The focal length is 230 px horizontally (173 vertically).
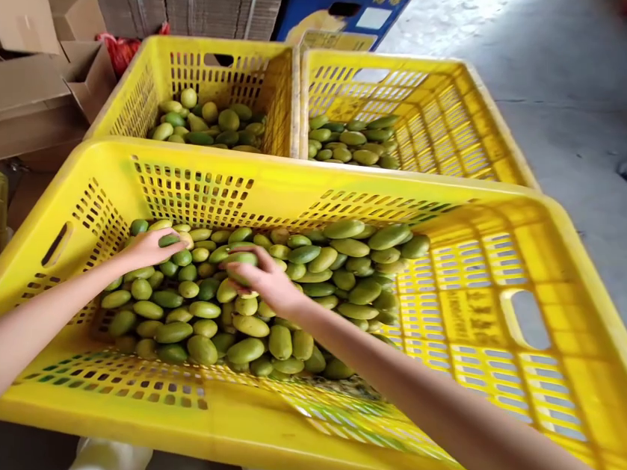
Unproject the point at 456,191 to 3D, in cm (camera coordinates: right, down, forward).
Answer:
(16.4, -7.1, 44.0)

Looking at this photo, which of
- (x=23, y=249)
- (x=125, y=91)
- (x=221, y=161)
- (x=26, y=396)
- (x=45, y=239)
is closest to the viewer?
(x=26, y=396)

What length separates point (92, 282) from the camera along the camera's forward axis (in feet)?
0.630

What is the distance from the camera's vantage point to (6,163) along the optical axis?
0.368 metres

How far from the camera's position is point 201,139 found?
1.743 ft

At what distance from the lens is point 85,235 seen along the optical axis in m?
0.254

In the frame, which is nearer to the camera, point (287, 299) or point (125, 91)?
point (287, 299)

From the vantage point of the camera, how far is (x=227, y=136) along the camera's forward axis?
1.808ft

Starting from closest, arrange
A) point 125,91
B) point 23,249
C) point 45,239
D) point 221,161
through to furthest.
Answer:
point 23,249, point 45,239, point 221,161, point 125,91

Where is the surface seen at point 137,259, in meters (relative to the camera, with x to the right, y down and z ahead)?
(-0.224, 0.043, 0.259)

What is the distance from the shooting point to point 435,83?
2.487ft

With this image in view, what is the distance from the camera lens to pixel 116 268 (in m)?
0.228

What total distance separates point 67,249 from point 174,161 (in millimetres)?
230

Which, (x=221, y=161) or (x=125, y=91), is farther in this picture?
(x=125, y=91)

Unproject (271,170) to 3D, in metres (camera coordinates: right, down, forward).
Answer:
(-0.053, -0.117, 0.345)

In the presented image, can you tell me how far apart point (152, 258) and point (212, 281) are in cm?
16.1

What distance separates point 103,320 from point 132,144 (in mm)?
446

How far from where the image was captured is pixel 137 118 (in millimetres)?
445

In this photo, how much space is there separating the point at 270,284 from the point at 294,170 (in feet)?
0.677

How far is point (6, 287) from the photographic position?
12.2 centimetres

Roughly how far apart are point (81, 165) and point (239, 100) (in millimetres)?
586

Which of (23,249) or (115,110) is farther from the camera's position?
(115,110)

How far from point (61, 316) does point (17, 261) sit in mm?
93
